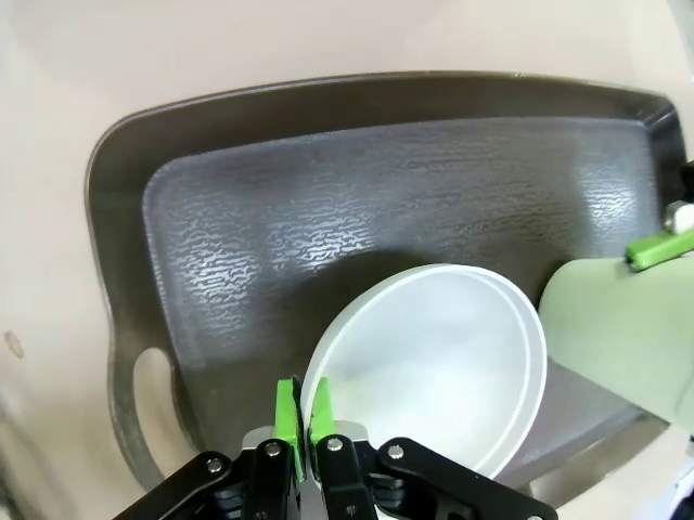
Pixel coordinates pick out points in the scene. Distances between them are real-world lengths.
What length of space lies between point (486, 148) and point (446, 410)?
5.43 inches

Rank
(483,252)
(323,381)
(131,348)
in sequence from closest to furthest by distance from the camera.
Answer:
(323,381), (131,348), (483,252)

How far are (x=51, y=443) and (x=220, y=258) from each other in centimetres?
15.8

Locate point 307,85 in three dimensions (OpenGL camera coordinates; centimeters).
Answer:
(-1.3, 7.5, -15.0)

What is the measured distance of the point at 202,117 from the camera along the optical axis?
150 millimetres

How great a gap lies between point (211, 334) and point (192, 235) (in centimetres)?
4.8

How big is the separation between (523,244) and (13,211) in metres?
0.282

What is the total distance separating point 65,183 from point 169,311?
8.5 cm

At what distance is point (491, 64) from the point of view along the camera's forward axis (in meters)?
0.197

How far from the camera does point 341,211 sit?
18.6 centimetres

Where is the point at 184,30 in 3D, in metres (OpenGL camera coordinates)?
(-0.077, 0.119, -0.162)

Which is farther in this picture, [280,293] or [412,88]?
[280,293]

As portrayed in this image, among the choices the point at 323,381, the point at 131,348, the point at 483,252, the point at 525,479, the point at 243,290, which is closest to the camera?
the point at 323,381

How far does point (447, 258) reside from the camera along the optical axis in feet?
0.658

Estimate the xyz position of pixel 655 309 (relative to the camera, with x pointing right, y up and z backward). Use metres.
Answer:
(0.138, -0.018, -0.131)

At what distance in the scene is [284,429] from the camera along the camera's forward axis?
0.113 meters

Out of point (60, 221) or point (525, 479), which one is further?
point (525, 479)

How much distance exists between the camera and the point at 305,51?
0.176m

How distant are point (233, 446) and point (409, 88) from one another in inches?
7.85

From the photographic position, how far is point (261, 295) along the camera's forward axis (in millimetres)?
184

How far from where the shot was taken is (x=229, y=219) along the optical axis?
17.7cm

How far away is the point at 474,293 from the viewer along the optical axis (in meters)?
0.159
